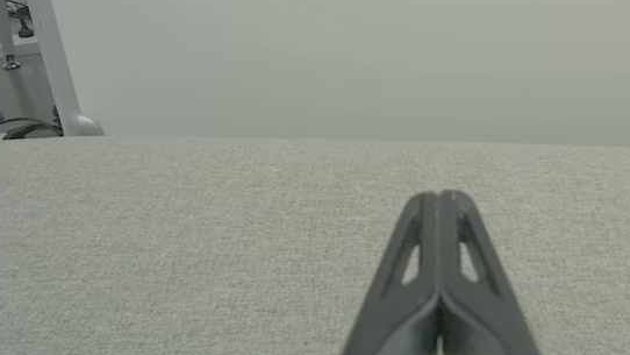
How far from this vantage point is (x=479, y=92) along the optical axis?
66.2cm

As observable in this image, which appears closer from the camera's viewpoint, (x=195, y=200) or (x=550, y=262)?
(x=550, y=262)

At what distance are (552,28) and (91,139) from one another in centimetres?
47.7

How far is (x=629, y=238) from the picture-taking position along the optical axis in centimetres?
32.4

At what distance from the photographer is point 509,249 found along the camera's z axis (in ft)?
1.048

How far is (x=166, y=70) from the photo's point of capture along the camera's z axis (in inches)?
28.55

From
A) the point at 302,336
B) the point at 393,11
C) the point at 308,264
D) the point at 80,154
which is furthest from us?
the point at 393,11

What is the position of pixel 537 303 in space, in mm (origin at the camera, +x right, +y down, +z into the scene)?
(116, 66, 282)

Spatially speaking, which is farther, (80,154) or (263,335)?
(80,154)

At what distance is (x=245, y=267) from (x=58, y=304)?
0.093 metres

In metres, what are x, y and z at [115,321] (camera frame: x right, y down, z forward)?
(-0.096, 0.070, 0.298)

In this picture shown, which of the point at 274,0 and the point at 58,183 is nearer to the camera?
the point at 58,183

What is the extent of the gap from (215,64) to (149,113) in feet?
0.386

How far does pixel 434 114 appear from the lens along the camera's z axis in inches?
27.12

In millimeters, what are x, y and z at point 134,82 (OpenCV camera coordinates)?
(-217, -118, 741)

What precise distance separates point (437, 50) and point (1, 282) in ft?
1.587

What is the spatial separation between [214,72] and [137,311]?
457 mm

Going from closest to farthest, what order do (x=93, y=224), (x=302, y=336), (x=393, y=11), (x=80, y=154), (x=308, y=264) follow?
1. (x=302, y=336)
2. (x=308, y=264)
3. (x=93, y=224)
4. (x=80, y=154)
5. (x=393, y=11)

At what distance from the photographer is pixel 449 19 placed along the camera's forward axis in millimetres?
623

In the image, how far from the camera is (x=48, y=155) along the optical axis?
0.463m

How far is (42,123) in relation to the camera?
1218 millimetres

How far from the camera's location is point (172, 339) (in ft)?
0.936

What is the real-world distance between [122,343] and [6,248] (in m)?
0.117
